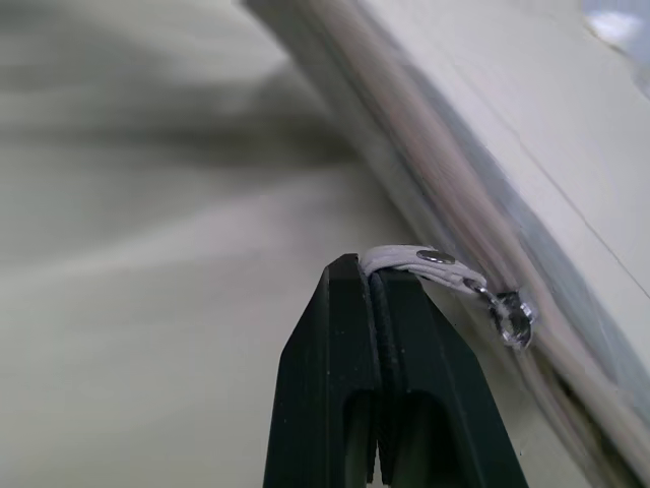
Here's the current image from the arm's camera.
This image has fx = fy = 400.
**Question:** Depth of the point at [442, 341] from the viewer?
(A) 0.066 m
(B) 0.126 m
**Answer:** (A) 0.066 m

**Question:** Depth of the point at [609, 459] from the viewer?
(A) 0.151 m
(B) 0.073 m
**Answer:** (B) 0.073 m

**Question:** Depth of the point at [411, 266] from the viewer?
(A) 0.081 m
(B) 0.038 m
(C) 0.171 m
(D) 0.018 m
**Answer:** (A) 0.081 m

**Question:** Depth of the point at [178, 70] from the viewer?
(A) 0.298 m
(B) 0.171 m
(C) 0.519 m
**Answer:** (B) 0.171 m

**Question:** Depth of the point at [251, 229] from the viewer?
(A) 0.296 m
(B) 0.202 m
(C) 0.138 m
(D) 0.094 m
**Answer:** (C) 0.138 m

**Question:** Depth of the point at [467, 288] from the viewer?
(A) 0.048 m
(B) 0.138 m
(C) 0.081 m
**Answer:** (C) 0.081 m

